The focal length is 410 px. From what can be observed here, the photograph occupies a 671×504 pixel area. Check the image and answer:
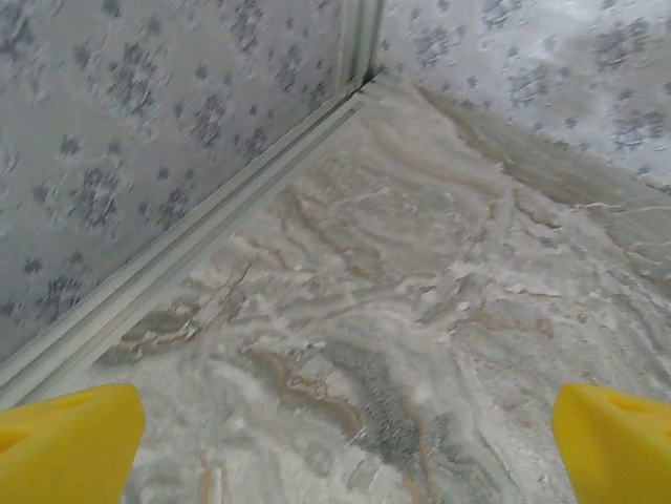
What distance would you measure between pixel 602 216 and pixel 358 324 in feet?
0.85

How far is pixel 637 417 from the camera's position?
0.237ft

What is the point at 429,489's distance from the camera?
0.746 ft

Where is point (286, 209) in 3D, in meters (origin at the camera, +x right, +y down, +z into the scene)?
(-0.045, -0.036, 0.342)

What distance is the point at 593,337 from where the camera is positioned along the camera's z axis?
29.7cm

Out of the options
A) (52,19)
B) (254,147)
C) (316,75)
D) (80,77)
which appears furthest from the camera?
(316,75)

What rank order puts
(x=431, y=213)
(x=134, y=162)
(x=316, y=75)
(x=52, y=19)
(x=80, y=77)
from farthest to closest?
(x=316, y=75) > (x=431, y=213) > (x=134, y=162) > (x=80, y=77) > (x=52, y=19)

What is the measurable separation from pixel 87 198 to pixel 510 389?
1.029 ft

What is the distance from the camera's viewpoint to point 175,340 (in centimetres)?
26.5

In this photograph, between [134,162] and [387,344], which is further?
[134,162]

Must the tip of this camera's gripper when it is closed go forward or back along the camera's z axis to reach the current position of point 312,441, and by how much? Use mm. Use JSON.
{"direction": "forward", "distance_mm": 144}

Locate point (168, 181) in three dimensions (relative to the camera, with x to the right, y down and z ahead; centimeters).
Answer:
(-14.5, -6.0, 34.5)

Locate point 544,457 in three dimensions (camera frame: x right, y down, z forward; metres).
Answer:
(0.122, 0.122, 0.244)

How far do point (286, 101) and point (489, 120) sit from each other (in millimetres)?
222

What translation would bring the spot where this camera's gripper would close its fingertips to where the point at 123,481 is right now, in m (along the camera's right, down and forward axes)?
(-0.049, 0.015, -0.005)

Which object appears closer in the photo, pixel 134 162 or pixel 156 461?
pixel 156 461

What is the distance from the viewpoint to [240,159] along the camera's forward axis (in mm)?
419

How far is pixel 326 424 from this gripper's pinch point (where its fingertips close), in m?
0.16

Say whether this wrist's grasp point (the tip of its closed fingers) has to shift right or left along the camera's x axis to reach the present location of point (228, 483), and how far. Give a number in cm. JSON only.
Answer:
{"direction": "left", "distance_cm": 6.2}

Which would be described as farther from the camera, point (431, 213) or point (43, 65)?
point (431, 213)

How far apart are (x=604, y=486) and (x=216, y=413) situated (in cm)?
21.1

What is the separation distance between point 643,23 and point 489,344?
0.32 meters

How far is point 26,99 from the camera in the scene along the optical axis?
0.720ft

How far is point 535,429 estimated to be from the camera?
9.95 inches

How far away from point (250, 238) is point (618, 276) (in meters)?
0.30

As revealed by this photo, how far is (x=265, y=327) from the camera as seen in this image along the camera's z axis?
0.908ft

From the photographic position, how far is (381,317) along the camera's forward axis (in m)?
0.29
